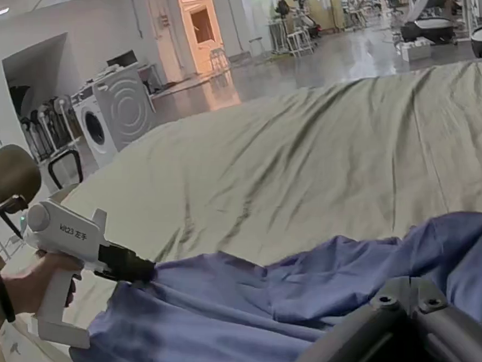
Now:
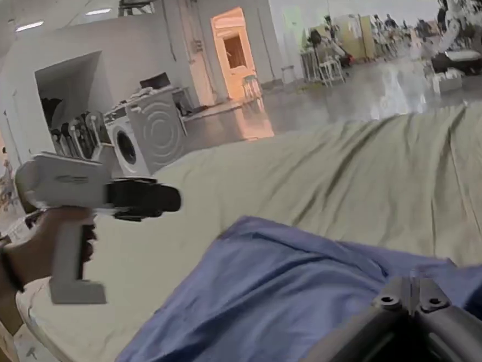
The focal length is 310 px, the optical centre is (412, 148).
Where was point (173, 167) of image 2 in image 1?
[140, 141]
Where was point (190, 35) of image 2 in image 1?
[156, 10]
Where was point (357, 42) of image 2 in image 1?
[326, 12]
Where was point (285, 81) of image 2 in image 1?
[253, 53]
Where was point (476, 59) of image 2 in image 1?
[446, 27]
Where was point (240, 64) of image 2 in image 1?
[207, 38]
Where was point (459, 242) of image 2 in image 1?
[419, 196]
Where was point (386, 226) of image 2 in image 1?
[346, 183]
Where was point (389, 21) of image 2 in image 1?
out of view
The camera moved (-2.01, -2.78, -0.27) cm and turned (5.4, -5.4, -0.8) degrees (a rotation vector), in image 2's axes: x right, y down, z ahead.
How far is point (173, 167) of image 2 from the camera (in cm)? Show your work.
Same point in image 1: (140, 141)
Lens distortion: too large to triangulate
Depth ≈ 116.6 cm
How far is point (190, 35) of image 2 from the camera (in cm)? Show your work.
Same point in image 1: (156, 10)
Lens distortion: too large to triangulate
Depth ≈ 612.4 cm
